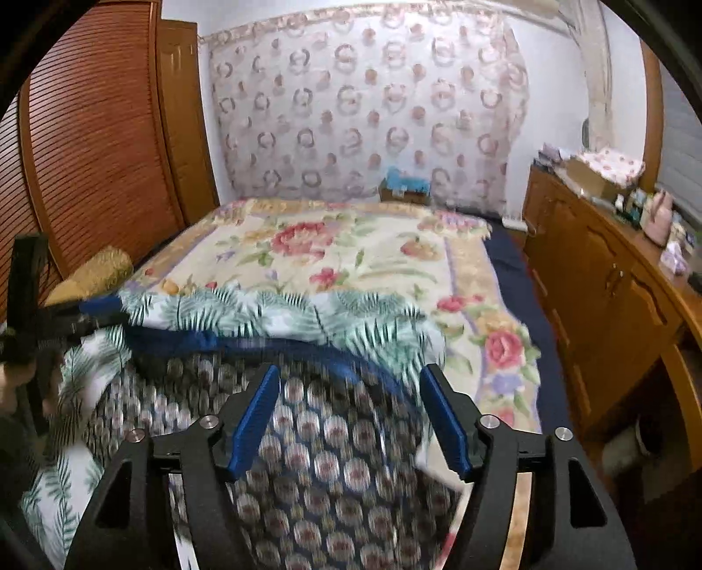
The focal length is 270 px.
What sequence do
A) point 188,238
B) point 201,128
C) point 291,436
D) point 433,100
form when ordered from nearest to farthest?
1. point 291,436
2. point 188,238
3. point 433,100
4. point 201,128

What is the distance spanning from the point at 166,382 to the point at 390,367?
22.7cm

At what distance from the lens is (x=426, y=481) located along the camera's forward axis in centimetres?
15.7

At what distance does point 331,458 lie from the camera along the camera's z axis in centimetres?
17.6

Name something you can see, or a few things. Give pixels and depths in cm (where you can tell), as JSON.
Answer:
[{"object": "garment", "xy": [333, 461], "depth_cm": 17.4}, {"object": "louvred wooden door", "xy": [87, 132]}, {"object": "waistband", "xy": [210, 342]}]

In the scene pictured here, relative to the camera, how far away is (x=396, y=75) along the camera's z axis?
129.9 centimetres

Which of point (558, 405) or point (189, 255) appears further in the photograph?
point (189, 255)

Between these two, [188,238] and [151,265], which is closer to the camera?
[151,265]

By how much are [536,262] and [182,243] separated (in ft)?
6.501

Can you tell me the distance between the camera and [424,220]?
1.142 meters

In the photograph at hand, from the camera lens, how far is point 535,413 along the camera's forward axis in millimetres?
449

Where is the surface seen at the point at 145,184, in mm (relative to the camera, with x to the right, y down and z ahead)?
(-930, -510, 887)

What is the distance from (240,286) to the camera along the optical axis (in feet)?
2.717

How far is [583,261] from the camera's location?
0.928 metres

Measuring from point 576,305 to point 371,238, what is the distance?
3.407 feet

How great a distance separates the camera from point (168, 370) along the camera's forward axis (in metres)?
0.229

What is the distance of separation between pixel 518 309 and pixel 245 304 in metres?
0.730

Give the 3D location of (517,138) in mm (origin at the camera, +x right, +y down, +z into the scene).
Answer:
(1097, -1062, 1344)
